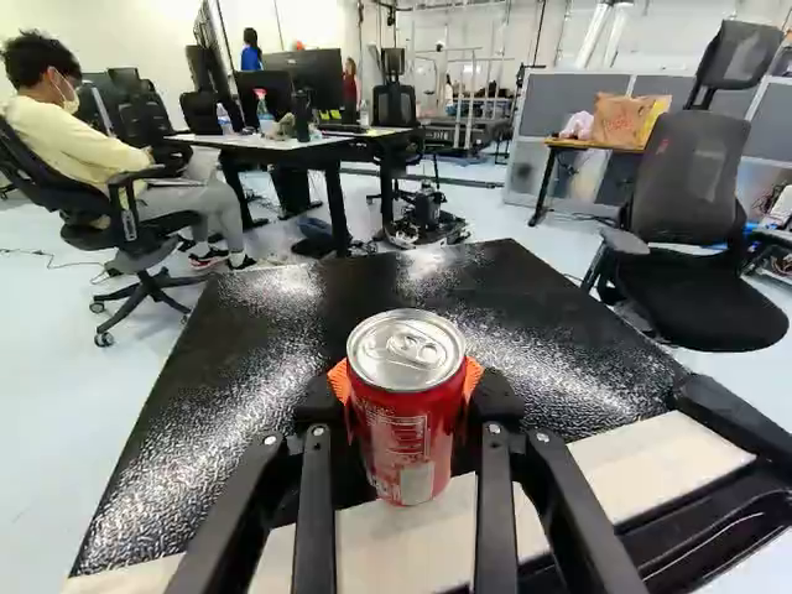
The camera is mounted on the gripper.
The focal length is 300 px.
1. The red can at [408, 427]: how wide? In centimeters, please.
4.7 cm
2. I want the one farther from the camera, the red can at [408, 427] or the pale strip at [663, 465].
the pale strip
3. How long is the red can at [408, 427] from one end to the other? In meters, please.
0.108 m
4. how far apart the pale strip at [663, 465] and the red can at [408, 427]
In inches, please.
7.6 in
